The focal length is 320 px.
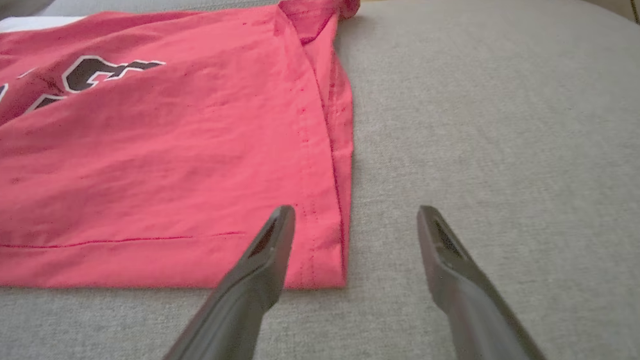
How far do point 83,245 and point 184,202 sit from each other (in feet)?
0.154

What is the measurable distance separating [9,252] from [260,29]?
23.1cm

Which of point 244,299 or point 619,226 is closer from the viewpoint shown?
point 244,299

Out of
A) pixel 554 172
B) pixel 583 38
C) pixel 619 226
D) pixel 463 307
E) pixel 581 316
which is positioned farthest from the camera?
pixel 583 38

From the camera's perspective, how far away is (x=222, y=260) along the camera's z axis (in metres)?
0.141

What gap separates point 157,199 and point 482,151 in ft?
0.579

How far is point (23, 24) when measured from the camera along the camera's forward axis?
36.9 cm

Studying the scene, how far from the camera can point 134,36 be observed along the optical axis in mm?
290

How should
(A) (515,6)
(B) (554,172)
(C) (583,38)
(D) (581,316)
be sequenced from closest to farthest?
(D) (581,316) → (B) (554,172) → (C) (583,38) → (A) (515,6)

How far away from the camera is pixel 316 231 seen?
14.6cm

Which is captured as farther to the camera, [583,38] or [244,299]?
[583,38]

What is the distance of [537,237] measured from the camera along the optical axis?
138 millimetres

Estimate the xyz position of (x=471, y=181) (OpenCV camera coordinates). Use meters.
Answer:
(0.080, 0.001, 0.161)

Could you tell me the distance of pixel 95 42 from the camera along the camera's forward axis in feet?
0.920

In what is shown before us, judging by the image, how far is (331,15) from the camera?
272mm

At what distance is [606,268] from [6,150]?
31.0 centimetres

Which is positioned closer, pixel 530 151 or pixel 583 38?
pixel 530 151

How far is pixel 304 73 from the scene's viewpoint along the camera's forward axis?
0.225m

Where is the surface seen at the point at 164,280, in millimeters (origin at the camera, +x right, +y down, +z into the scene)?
(-67, 44, 143)

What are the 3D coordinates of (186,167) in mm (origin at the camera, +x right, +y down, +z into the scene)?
(-72, -7, 180)

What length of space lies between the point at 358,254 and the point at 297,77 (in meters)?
0.137

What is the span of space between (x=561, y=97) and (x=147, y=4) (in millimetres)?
591

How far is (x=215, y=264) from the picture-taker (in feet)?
0.463
